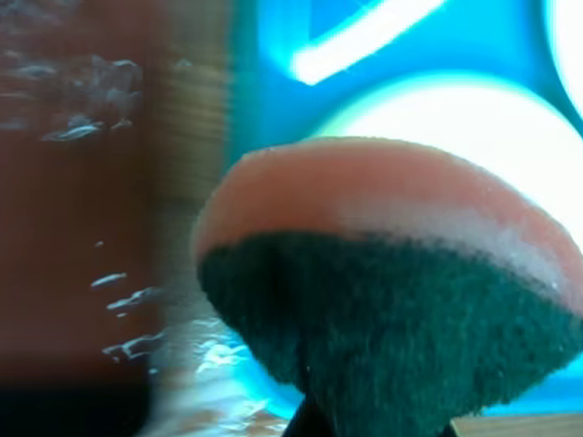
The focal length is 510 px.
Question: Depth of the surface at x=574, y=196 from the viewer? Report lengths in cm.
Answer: ~25.9cm.

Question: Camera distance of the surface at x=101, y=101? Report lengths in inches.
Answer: ~9.7in.

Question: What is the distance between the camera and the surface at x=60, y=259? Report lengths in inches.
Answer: ~10.5in.

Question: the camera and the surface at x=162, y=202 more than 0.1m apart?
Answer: Yes.

